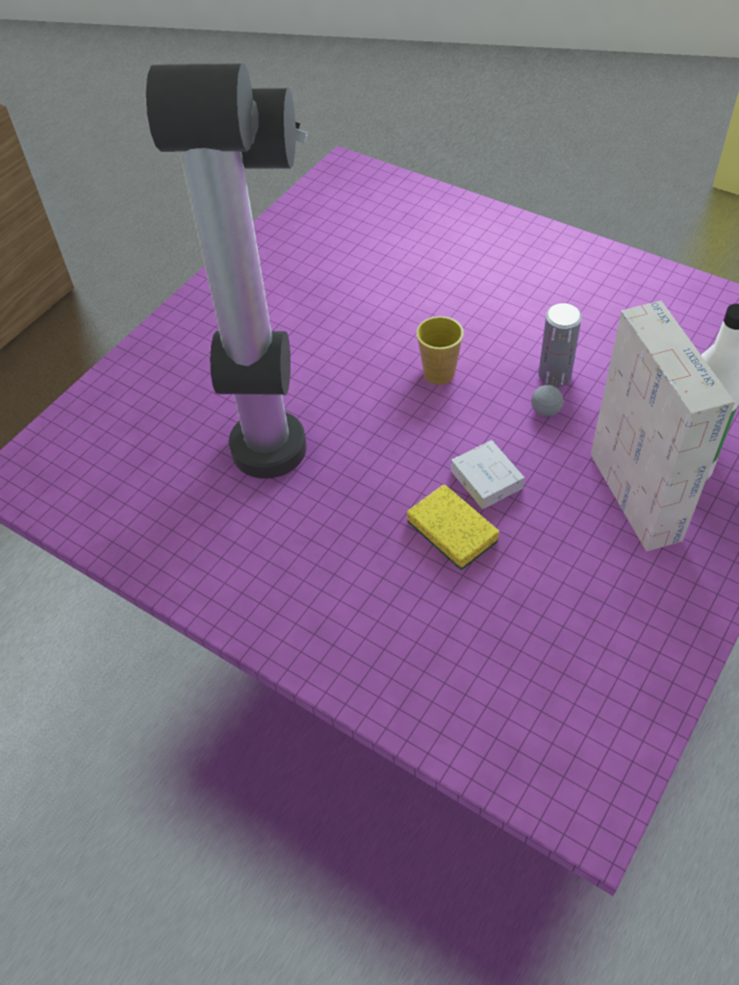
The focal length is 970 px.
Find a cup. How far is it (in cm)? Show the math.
Position in the image: (440, 358)
Endpoints: (440, 316), (440, 384)
Size in the image = 384 - 316 = 68 px
True size ≈ 10.6 cm
Depth = focal length · true size / size in the image = 970 · 10.6 / 68 = 151.2 cm
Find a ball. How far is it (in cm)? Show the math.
Position in the image: (547, 400)
Endpoints: (531, 400), (562, 400)
Size in the image = 562 - 531 = 31 px
True size ≈ 4.6 cm
Depth = focal length · true size / size in the image = 970 · 4.6 / 31 = 143.9 cm
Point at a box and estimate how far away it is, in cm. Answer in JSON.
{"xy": [658, 424], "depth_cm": 120.4}
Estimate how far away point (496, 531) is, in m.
1.345
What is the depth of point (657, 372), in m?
1.170
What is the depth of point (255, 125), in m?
1.076
